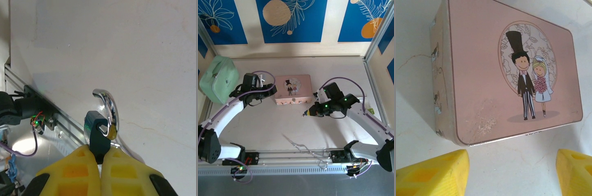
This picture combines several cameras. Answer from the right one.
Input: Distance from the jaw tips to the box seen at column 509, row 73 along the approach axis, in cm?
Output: About 12.9 cm along the axis.
